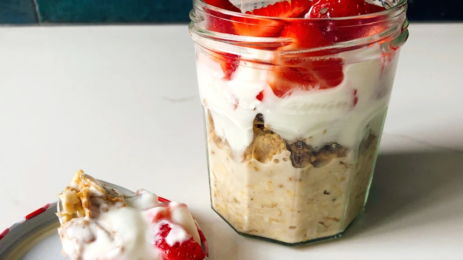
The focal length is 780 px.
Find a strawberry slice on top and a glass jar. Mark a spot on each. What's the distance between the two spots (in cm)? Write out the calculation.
Strawberry slice on top: at (269, 23), depth ≈ 28.2 cm
Glass jar: at (294, 104), depth ≈ 29.1 cm
Offset across the image ≈ 3.0 cm
Depth offset = 29.1 - 28.2 = 0.9 cm
Straight-line distance = √(offset across the image² + depth offset²) = √(3.0² + 0.9²) = 3.1 cm
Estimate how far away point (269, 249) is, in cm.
33.0
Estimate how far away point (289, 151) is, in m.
0.306
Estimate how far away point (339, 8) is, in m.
0.294
